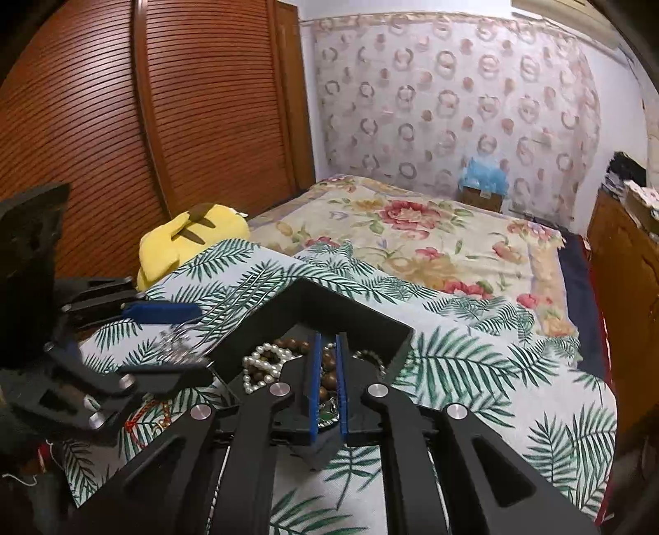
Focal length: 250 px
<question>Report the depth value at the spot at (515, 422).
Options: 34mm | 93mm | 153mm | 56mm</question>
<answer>153mm</answer>
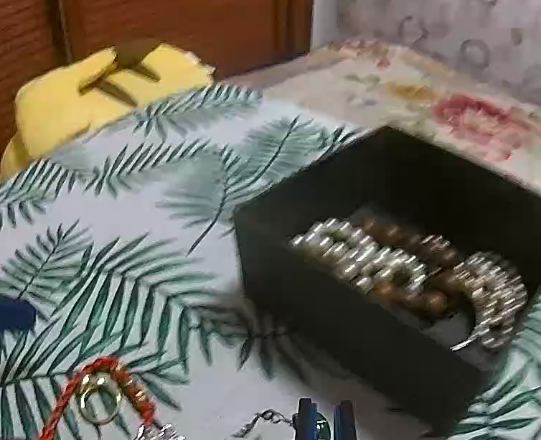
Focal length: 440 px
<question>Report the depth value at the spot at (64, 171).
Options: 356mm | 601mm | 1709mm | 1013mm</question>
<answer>356mm</answer>
